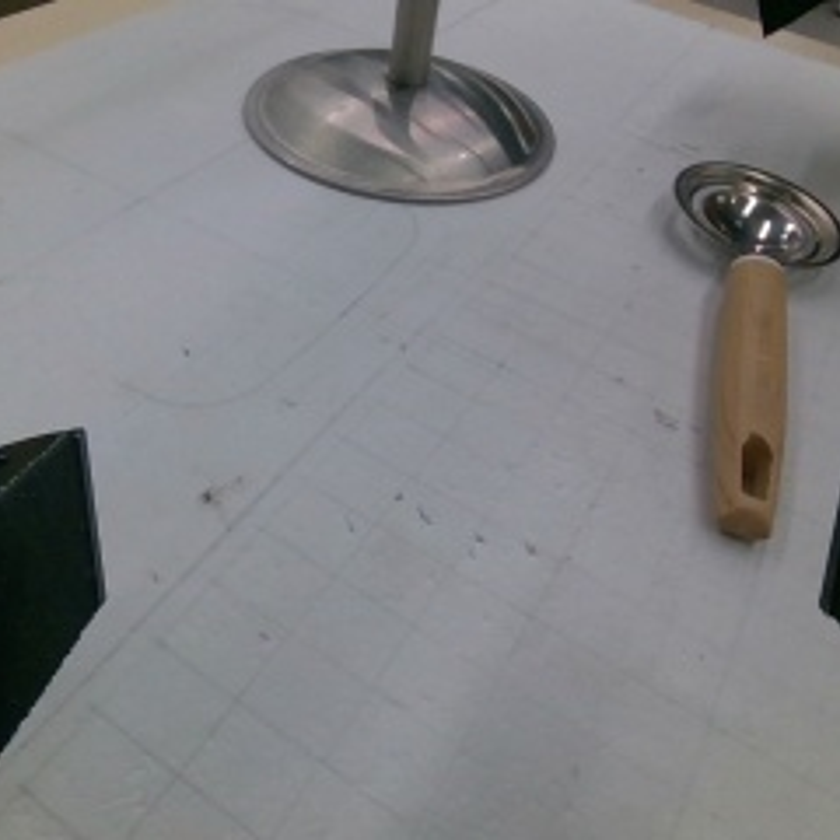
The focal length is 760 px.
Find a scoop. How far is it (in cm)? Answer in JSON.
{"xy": [747, 204], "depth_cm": 33.6}
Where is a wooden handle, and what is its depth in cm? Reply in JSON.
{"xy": [754, 309], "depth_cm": 27.0}
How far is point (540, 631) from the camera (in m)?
0.192
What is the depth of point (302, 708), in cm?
17.1
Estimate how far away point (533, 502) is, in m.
0.221
